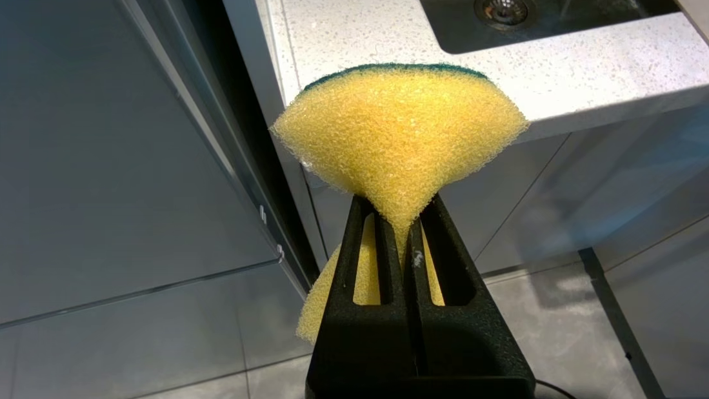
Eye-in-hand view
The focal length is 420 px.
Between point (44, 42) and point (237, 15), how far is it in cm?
~11.1 cm.
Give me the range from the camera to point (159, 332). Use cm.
~53.7 cm.
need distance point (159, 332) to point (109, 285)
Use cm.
~20.9 cm.
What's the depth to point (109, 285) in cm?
~35.7 cm.
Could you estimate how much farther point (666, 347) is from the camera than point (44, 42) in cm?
~78.2 cm.
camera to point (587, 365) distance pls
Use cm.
~107.7 cm.
